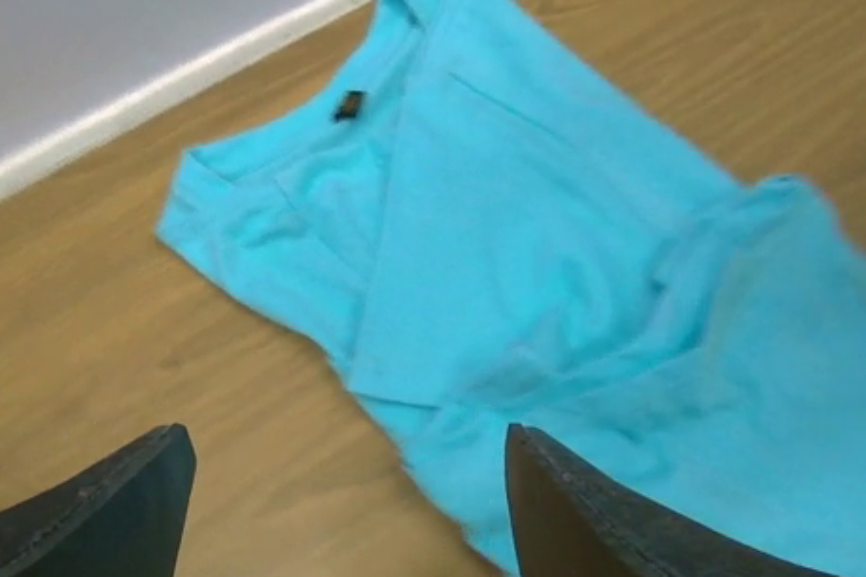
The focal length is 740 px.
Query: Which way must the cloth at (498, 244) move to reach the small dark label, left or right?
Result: left
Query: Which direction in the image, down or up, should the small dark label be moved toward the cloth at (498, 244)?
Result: down
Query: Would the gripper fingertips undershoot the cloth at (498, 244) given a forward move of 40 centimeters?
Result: no
